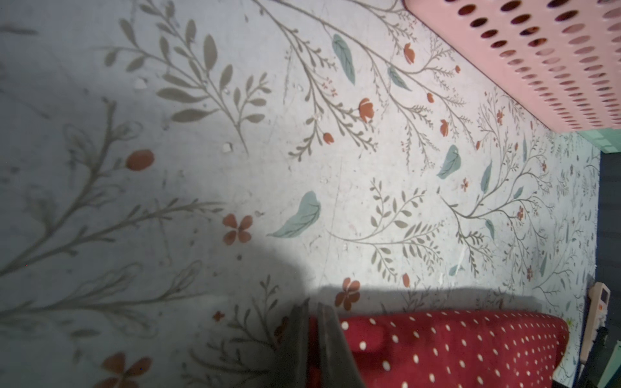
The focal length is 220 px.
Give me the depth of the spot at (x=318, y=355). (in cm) Approximately 8.2 cm
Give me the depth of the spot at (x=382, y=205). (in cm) Approximately 12.7 cm
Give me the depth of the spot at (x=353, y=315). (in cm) Approximately 11.8 cm
